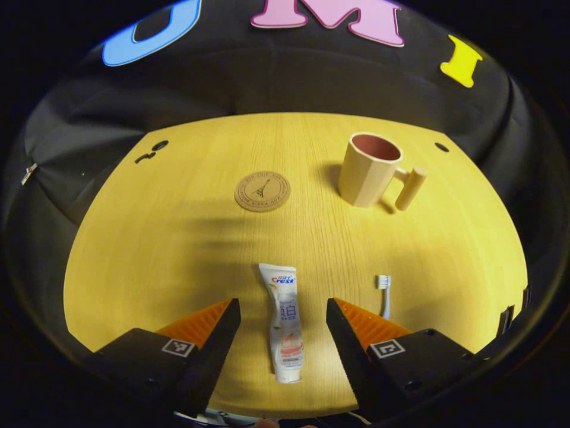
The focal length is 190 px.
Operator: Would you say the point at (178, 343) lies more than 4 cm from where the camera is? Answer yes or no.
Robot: yes
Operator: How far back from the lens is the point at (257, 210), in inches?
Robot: Approximately 11.1 in.
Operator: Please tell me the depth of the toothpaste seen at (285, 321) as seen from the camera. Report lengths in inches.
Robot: The camera is 6.7 in from the toothpaste seen at (285, 321).
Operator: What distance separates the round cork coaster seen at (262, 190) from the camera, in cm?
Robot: Somewhere near 30.8 cm.
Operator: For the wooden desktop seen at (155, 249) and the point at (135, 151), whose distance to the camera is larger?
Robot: Looks like the point at (135, 151).
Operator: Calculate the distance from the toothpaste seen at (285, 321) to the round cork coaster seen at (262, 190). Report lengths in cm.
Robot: They're about 22.3 cm apart.
